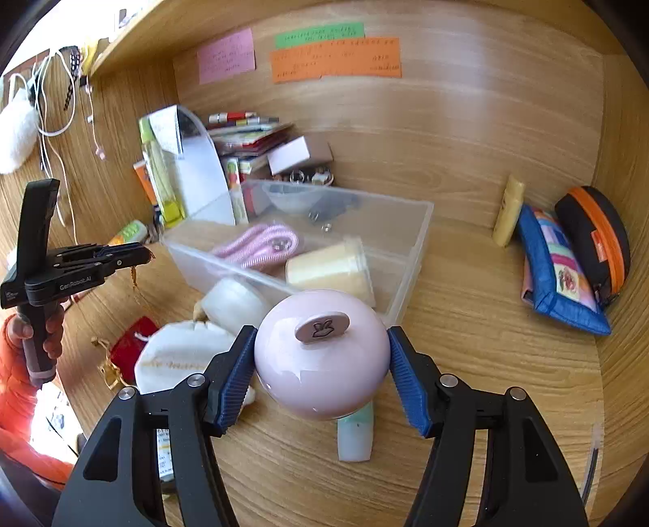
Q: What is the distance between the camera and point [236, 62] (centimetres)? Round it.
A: 32
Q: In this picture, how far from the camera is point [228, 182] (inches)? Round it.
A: 14
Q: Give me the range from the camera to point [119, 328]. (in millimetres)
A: 237
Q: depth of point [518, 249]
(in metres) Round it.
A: 0.28
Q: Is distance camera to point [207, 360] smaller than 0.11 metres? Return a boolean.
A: false
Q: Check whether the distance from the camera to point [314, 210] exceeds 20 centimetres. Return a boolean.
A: true
